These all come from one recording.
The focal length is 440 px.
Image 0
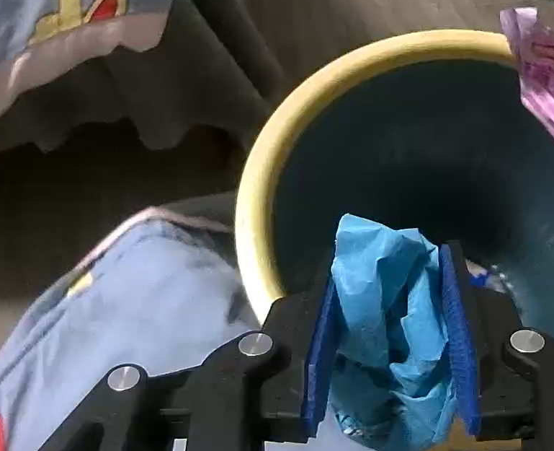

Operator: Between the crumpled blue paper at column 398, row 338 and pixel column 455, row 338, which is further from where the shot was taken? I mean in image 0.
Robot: Looks like the crumpled blue paper at column 398, row 338.
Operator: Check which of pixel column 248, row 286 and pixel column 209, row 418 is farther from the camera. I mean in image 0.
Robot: Pixel column 248, row 286 sits farther back.
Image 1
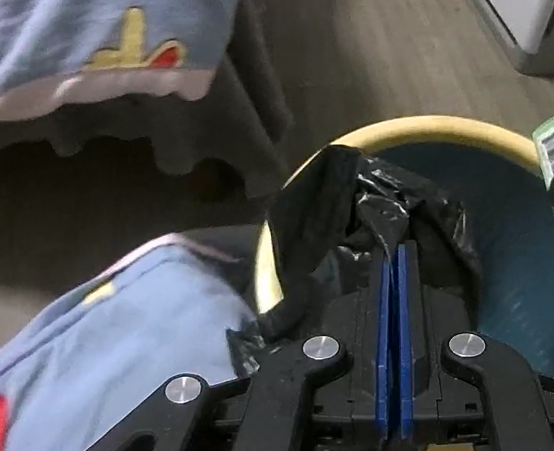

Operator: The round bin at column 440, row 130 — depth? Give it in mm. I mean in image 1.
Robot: 324 mm or so.
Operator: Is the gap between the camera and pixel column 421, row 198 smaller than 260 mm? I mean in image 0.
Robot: Nope.
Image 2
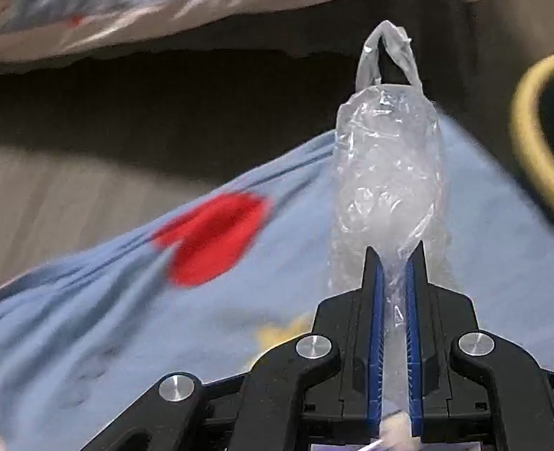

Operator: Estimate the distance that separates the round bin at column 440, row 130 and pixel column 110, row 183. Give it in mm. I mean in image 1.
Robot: I'd say 511 mm.
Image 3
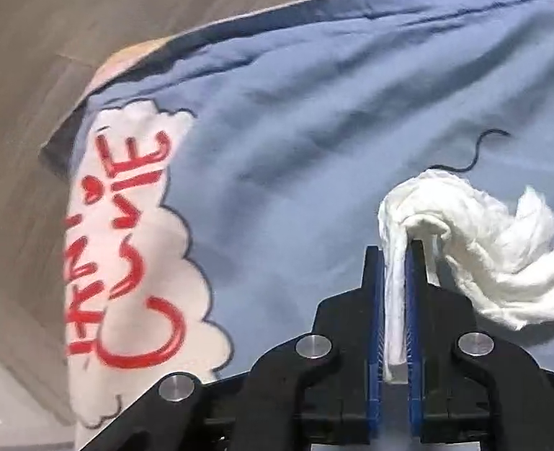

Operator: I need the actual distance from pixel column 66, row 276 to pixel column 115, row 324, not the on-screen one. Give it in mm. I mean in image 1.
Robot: roughly 349 mm
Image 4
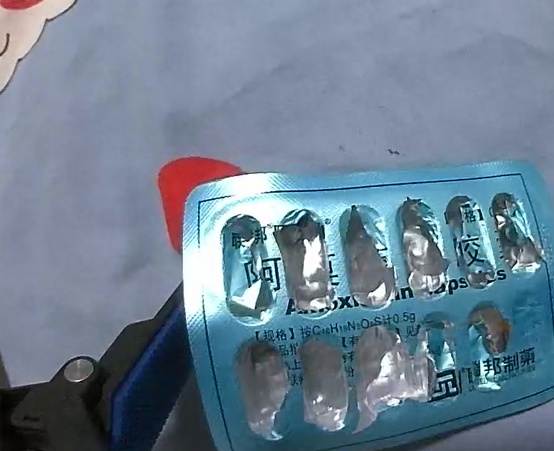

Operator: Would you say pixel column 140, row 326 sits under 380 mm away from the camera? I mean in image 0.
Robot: Yep.
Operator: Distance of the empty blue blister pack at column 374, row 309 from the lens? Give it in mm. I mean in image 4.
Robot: Depth: 96 mm.
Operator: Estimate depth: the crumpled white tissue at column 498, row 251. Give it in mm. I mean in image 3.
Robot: Somewhere near 127 mm.
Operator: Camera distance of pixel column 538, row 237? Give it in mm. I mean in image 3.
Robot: Roughly 131 mm from the viewpoint.
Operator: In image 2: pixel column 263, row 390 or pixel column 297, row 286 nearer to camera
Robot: Pixel column 263, row 390, by the look of it.
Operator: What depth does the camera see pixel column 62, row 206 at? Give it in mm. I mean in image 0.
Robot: I'd estimate 620 mm.
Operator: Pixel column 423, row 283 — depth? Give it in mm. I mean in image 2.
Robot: Roughly 98 mm.
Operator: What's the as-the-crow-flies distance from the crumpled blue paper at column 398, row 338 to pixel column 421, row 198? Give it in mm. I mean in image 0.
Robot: I get 309 mm.
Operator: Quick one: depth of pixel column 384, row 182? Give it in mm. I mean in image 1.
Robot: I'd estimate 143 mm.
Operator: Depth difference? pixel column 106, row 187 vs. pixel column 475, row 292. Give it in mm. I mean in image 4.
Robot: Pixel column 106, row 187 sits 43 mm further back.
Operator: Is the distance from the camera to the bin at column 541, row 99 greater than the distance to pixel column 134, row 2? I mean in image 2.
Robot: Nope.
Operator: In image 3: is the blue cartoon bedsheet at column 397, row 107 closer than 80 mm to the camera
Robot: Nope.
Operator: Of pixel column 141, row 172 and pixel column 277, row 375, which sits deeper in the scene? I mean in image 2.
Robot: It's pixel column 141, row 172.
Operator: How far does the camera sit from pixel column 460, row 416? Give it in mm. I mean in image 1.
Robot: Its depth is about 66 mm.
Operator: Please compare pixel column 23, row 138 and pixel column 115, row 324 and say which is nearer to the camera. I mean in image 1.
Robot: Closer: pixel column 115, row 324
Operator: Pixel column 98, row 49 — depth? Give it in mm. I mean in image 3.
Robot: Somewhere near 582 mm.
